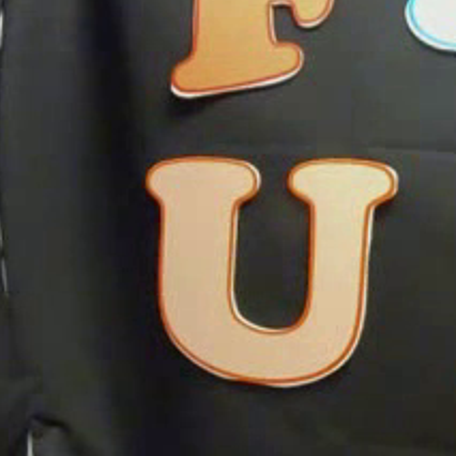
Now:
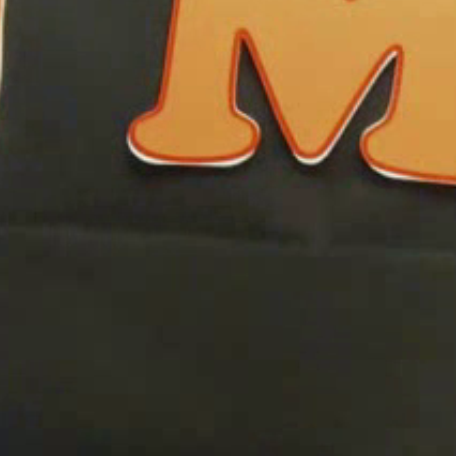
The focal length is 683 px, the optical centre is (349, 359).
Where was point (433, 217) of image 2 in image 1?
out of view
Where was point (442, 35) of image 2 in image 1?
out of view
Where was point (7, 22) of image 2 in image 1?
[371, 270]
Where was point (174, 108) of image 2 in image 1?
out of view
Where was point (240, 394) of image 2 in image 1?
out of view
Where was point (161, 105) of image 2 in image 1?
out of view
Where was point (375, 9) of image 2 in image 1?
out of view
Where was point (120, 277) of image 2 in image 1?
out of view
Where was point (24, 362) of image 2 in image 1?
out of view
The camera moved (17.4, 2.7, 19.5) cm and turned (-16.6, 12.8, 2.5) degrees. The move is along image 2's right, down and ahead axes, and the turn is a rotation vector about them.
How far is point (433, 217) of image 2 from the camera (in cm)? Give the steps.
In image 1: out of view, so can't triangulate
Depth by eye: about 63.7 cm
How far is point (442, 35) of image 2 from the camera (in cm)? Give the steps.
In image 1: out of view, so can't triangulate
Depth by eye: about 55.7 cm
